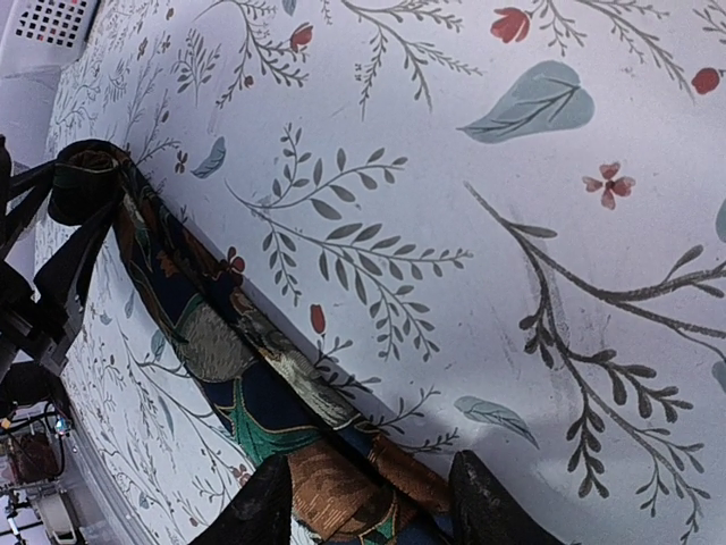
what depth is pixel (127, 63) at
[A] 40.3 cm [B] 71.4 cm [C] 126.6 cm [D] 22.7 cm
D
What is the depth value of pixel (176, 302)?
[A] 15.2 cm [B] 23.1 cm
A
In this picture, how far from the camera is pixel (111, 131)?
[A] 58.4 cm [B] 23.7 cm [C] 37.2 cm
B
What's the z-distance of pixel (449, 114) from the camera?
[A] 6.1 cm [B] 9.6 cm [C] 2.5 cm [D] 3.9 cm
B
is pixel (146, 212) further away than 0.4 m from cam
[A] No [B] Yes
A
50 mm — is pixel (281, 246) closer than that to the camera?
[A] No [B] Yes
A
